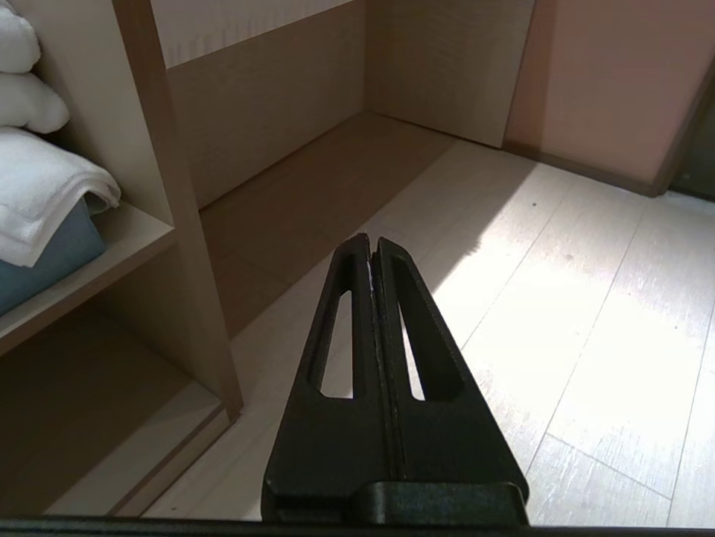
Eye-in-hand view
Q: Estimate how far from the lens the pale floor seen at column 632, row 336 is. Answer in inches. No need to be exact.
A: 39 in
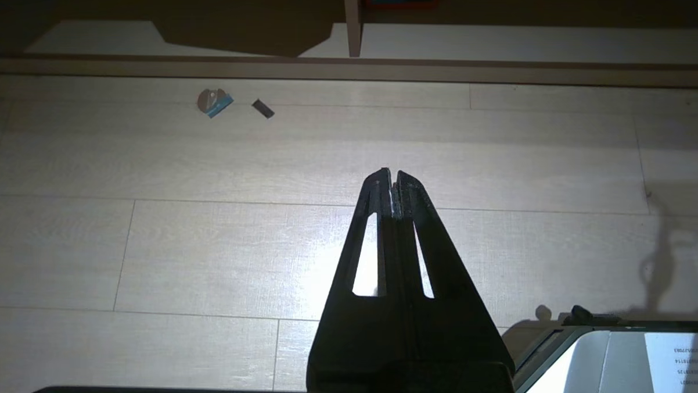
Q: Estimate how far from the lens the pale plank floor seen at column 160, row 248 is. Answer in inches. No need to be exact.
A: 26 in
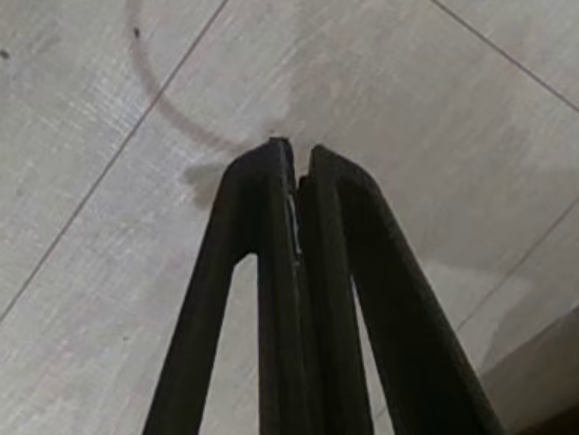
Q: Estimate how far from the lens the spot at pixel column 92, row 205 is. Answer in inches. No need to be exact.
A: 18 in
